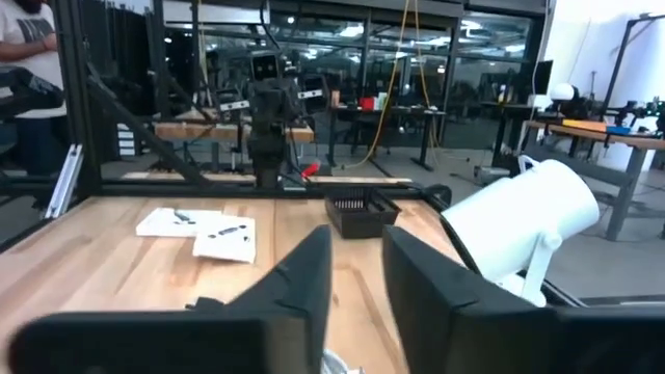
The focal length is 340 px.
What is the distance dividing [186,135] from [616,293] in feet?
8.498

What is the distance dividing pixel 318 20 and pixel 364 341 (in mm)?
4353

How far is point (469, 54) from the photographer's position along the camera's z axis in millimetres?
4381

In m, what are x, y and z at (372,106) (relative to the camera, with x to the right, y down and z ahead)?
(0.508, -0.982, 4.188)

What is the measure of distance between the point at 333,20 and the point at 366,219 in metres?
4.111

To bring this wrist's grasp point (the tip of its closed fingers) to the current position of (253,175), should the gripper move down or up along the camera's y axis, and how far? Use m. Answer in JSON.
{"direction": "up", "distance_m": 0.047}

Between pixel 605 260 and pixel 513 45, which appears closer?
pixel 605 260

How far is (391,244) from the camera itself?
97mm

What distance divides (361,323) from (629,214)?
374.9 centimetres

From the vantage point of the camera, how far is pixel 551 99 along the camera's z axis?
3.313 metres

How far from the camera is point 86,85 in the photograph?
0.634 metres

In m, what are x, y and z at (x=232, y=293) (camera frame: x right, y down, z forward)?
(-0.121, 0.131, 0.415)

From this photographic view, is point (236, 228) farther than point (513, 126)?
No

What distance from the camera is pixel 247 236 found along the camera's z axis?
1.742 feet

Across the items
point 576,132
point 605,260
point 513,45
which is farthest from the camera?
point 513,45

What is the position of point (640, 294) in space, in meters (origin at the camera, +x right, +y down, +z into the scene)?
(1.831, 0.642, 1.989)

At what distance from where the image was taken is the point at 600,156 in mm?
3152

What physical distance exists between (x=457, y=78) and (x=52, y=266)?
4.730 m

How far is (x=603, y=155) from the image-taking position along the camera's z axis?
313.1cm

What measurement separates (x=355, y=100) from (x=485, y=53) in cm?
180.9

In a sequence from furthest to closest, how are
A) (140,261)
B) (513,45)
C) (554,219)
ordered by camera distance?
(513,45) → (140,261) → (554,219)

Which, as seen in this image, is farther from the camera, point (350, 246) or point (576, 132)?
point (576, 132)

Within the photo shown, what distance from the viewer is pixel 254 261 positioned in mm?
492

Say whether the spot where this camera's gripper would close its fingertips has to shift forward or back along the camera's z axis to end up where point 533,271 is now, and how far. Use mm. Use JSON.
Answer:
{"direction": "forward", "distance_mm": 273}

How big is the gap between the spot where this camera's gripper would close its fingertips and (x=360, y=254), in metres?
0.436

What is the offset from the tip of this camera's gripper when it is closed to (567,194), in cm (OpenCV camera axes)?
(25.1, -0.9, 26.3)

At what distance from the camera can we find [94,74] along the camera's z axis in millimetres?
638
